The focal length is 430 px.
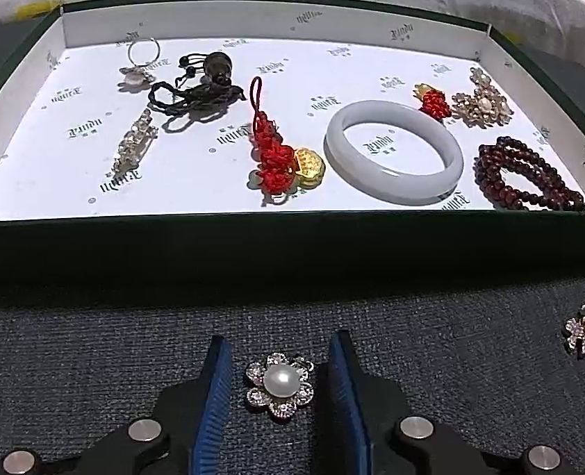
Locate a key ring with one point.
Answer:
(144, 55)

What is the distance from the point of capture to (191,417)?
0.085 m

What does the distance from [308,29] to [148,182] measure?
0.178m

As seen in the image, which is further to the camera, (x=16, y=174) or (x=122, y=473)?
(x=16, y=174)

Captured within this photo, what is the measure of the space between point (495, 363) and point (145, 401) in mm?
119

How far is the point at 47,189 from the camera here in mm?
163

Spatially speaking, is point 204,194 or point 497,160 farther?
point 497,160

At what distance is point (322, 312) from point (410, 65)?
8.39 inches

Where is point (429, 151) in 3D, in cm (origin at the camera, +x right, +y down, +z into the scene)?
(7.1, -4.4, 21.0)

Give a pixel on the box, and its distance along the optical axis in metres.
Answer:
[276,242], 0.129 metres

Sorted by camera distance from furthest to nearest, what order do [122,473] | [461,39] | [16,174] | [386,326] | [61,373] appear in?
[461,39]
[16,174]
[386,326]
[61,373]
[122,473]

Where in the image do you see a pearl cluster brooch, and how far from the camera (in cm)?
(481,101), 23.2 cm

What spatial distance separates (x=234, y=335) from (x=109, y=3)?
9.52 inches

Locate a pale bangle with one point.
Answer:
[392,151]

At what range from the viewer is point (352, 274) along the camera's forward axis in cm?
14.9

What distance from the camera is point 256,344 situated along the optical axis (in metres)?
0.132

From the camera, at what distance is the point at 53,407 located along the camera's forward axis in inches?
4.24

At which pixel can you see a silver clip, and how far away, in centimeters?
[134, 145], 17.9 centimeters

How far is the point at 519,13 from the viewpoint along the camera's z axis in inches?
17.68

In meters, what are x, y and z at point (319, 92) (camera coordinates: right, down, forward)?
(0.016, -0.083, 0.234)

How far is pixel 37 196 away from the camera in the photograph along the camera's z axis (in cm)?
15.9

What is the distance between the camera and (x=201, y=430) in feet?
0.266

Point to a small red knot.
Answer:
[434,103]
